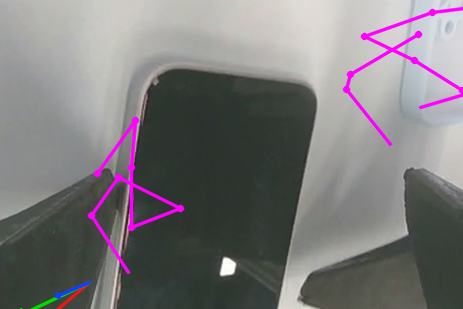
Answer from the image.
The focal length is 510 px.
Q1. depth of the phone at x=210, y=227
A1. 16.7 cm

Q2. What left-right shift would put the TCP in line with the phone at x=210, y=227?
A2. Left: 1.4 cm

